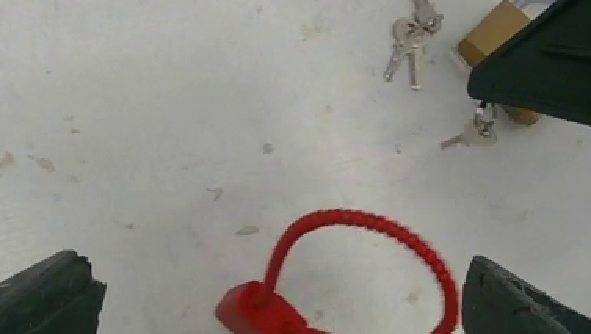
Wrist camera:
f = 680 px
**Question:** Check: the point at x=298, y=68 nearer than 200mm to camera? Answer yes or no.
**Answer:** no

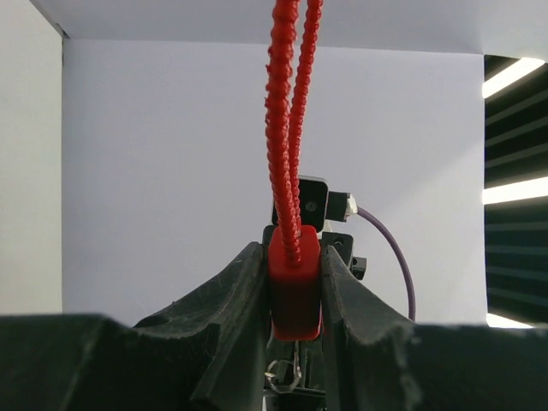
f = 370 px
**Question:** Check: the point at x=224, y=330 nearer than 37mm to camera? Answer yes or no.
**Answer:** no

